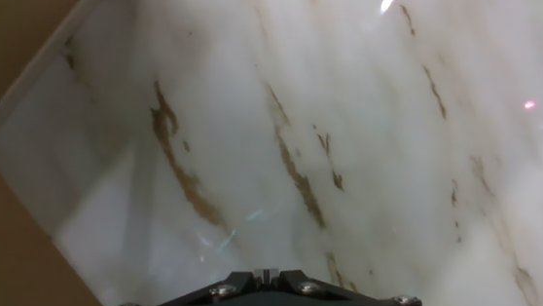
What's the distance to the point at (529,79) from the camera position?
0.289m
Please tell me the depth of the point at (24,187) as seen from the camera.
0.315m
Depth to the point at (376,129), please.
0.296m
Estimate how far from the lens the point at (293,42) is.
0.303m
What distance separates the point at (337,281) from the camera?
0.294m
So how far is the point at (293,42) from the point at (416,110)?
0.095m
